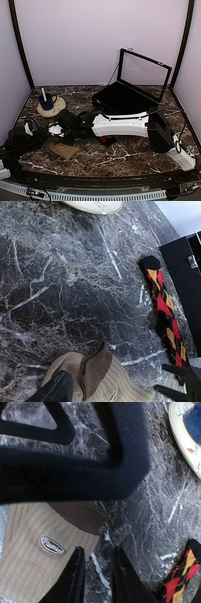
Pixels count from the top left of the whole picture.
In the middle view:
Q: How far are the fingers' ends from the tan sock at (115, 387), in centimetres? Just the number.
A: 9.3
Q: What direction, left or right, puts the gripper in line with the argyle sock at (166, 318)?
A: right
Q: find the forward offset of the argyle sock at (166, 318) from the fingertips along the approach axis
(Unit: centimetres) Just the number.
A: 18.4
